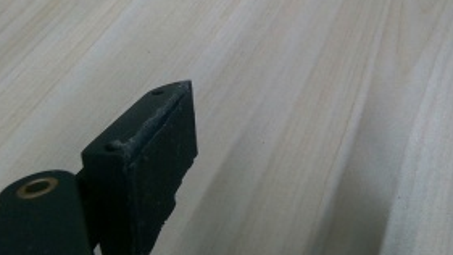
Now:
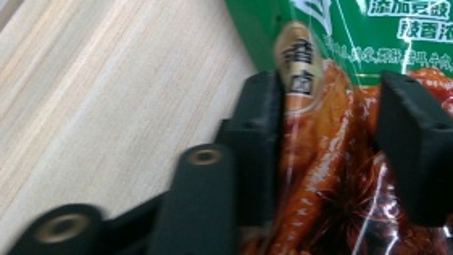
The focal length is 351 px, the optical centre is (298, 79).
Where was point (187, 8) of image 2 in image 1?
out of view
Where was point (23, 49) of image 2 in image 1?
out of view
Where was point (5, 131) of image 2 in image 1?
out of view
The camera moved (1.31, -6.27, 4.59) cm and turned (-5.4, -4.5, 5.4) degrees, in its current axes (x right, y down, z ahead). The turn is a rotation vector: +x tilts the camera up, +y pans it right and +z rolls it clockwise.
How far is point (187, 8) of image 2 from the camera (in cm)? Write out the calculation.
Same point in image 1: out of view, so can't triangulate
Depth ≈ 12.9 cm
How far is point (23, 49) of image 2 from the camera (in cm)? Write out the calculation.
Same point in image 1: out of view, so can't triangulate
Depth ≈ 12.0 cm
